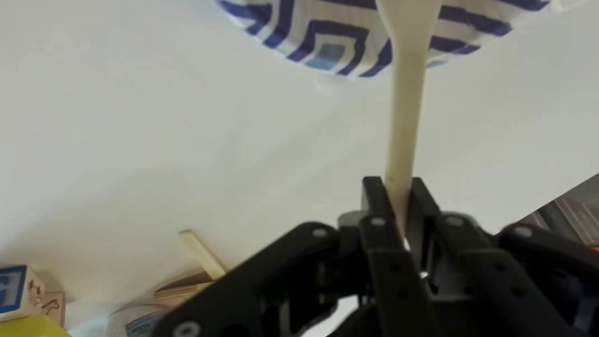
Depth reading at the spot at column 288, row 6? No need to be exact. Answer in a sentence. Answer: Seen from the camera, the spot at column 288, row 6 lies at a depth of 6 inches.
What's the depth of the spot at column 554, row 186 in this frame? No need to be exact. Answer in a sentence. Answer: The z-distance from the camera to the spot at column 554, row 186 is 15 inches.
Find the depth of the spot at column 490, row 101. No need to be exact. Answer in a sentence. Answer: The estimated depth of the spot at column 490, row 101 from the camera is 10 inches.
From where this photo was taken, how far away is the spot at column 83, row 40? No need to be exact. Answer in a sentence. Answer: The spot at column 83, row 40 has a depth from the camera of 6 inches.
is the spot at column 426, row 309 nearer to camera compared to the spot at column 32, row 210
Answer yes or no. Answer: yes
